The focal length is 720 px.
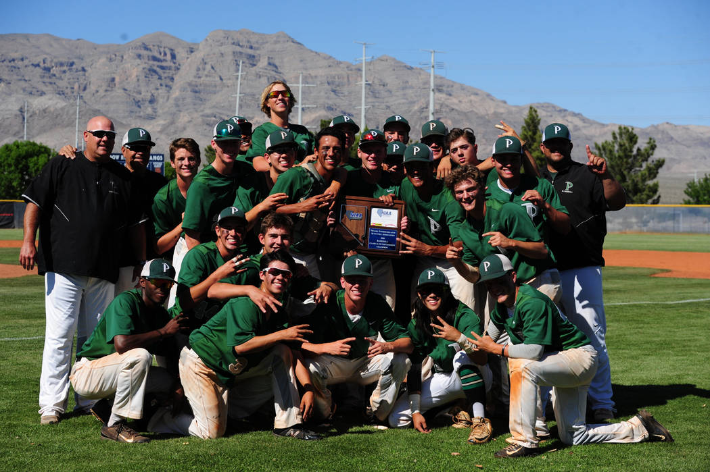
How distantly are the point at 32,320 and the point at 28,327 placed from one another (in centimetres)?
69

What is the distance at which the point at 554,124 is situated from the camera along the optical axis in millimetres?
6617

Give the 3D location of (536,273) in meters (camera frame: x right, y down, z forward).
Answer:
(1.58, 0.32, 6.25)

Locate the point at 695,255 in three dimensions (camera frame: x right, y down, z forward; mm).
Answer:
(12585, 725, 26547)

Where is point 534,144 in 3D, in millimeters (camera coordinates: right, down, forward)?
(16311, -8294, 65250)

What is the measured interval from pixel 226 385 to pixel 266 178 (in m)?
2.14

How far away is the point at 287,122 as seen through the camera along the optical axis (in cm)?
801

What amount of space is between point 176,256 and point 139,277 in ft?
1.49

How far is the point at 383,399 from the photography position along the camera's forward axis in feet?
20.0

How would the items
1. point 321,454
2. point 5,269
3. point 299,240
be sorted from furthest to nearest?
1. point 5,269
2. point 299,240
3. point 321,454

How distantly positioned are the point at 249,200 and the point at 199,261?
84 cm

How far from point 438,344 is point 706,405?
2.75 metres

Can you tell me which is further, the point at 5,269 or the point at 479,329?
the point at 5,269

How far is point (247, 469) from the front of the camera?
504 cm

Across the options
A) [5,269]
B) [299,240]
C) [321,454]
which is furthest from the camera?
[5,269]

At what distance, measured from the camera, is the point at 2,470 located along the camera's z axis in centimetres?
500

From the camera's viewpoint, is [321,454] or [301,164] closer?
[321,454]

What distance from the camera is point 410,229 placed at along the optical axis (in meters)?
6.83

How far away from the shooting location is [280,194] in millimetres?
6254

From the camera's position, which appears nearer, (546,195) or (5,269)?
(546,195)

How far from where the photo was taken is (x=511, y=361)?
548 centimetres

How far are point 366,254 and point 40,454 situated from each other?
316cm

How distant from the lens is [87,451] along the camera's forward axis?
5.42 meters
